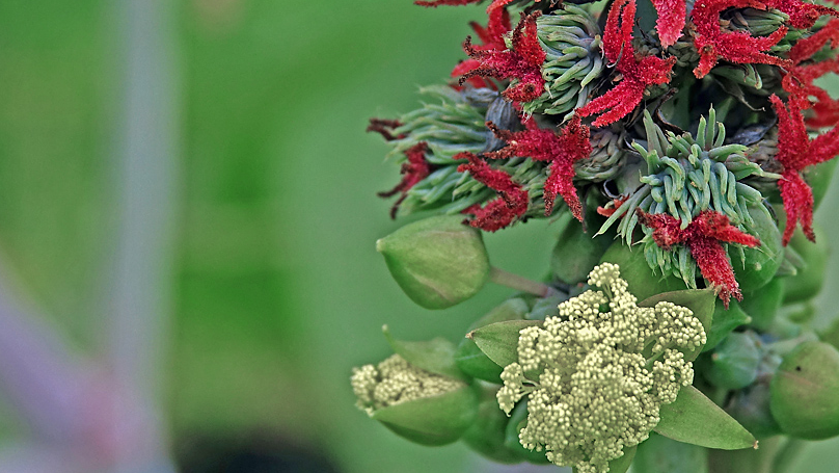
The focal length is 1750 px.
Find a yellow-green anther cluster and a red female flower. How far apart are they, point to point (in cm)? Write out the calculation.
Yellow-green anther cluster: at (598, 372), depth ≈ 13.6 cm
Red female flower: at (802, 159), depth ≈ 14.2 cm
Difference in the image plane ≈ 2.3 cm
Depth difference = 14.2 - 13.6 = 0.6 cm
Distance = √(difference in the image plane² + depth difference²) = √(2.3² + 0.6²) = 2.4 cm
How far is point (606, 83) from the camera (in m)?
0.139
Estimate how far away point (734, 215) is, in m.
0.136
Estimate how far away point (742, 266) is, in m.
0.141
